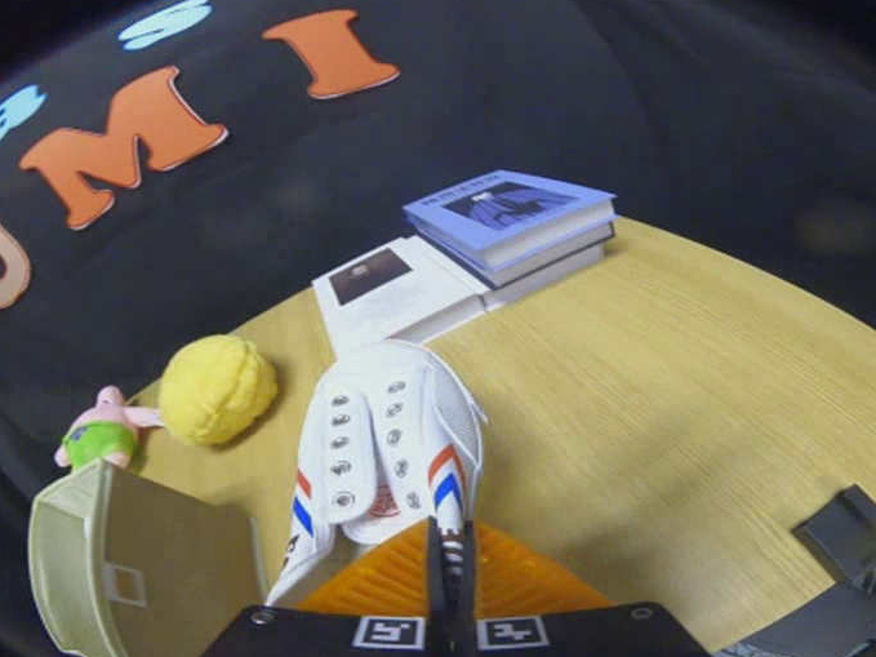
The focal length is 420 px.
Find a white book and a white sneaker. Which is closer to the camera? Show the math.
White book: at (394, 296), depth ≈ 49.0 cm
White sneaker: at (387, 474), depth ≈ 15.5 cm
Depths: 15.5 < 49.0
Closer to the camera: white sneaker
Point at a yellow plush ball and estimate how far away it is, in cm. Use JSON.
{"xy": [216, 396], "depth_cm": 39.0}
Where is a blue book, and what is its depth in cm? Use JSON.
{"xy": [508, 212], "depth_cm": 42.5}
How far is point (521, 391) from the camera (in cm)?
35.7
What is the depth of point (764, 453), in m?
0.237
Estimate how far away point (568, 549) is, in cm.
24.8
